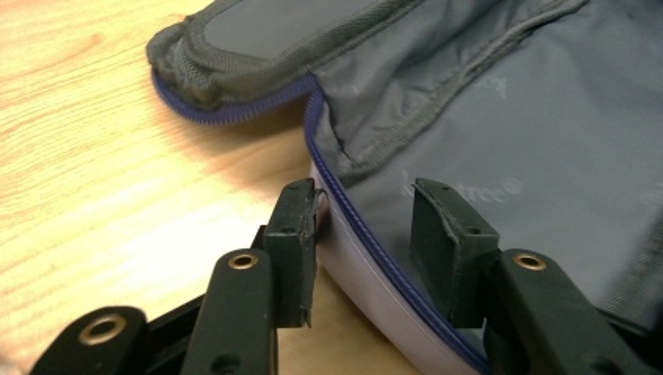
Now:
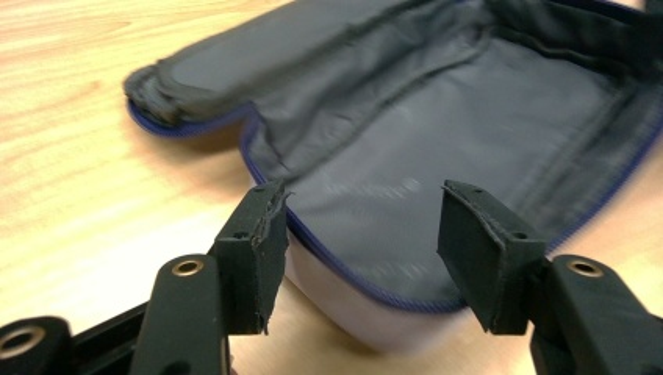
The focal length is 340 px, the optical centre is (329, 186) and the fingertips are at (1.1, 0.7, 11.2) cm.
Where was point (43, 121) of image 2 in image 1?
[38, 85]
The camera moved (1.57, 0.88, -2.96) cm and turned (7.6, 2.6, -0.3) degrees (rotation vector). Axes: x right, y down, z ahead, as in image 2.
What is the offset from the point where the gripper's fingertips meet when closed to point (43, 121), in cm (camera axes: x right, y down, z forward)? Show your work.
In image 1: (38, 85)
Lens distortion: small, but the shift is too small to rely on once the turn is undone
Estimated depth ≈ 18.4 cm
Right of the camera ≈ -15.7 cm
Down from the camera ≈ -3.6 cm
From the fingertips = (right, down, depth) - fingertips = (-15.7, -3.6, 18.4) - (1.1, 0.7, 11.2) = (-16.8, -4.3, 7.2) cm
Between the fingers? no
